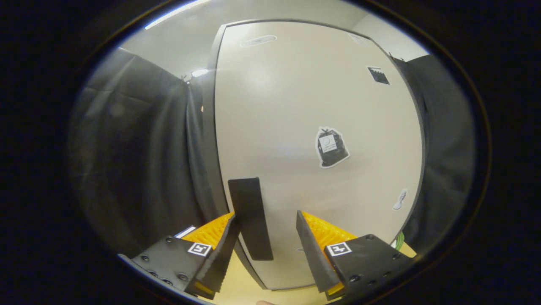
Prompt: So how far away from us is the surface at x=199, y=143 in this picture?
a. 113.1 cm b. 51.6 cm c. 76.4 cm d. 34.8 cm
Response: c. 76.4 cm

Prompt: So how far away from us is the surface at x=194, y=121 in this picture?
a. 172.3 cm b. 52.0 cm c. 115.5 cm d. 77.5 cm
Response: d. 77.5 cm

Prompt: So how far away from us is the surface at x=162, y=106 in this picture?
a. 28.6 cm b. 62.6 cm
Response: b. 62.6 cm

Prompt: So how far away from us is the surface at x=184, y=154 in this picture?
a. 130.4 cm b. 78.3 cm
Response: b. 78.3 cm

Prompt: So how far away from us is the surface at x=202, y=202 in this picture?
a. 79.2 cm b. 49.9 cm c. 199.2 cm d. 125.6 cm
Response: a. 79.2 cm

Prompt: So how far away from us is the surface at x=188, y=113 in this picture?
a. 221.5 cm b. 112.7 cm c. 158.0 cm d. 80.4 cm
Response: d. 80.4 cm

